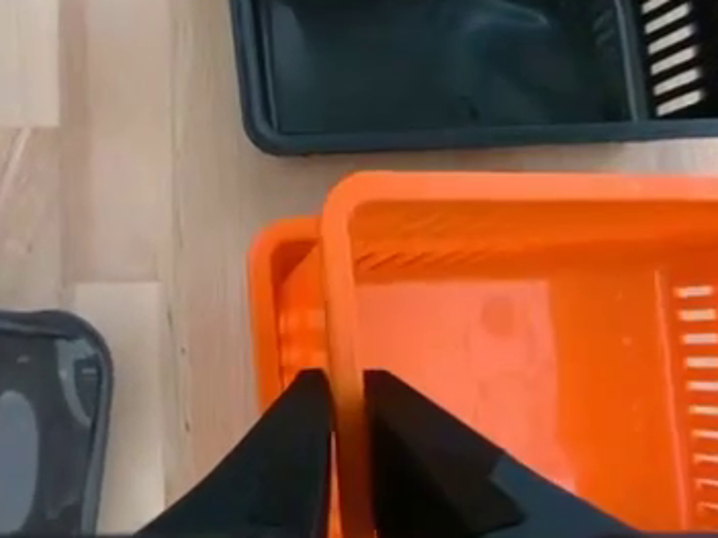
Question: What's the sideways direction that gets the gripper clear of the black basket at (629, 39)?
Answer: Left.

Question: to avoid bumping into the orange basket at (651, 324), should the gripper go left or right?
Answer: Left.

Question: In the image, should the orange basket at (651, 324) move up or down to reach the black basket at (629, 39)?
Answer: Up.

